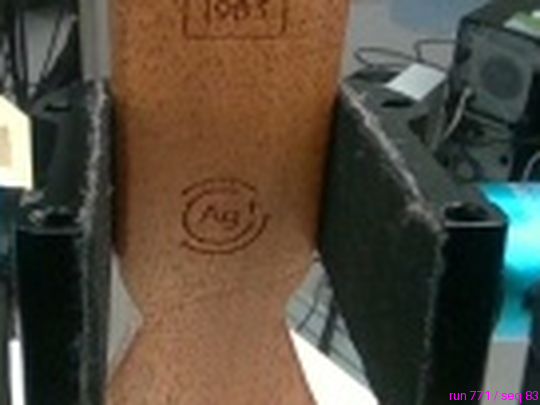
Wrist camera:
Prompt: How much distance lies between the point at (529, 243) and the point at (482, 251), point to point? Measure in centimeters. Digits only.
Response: 0.9

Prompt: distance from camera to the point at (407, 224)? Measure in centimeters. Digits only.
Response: 8.1

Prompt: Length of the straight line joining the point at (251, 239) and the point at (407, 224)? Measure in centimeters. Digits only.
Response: 2.5

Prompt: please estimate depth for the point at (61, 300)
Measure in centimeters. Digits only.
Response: 7.2

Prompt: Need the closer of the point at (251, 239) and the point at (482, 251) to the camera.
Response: point at (482, 251)

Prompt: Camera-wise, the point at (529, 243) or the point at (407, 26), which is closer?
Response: point at (529, 243)

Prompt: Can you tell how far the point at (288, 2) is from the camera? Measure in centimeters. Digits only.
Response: 9.0

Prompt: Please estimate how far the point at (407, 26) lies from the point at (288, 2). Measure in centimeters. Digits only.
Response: 240.5

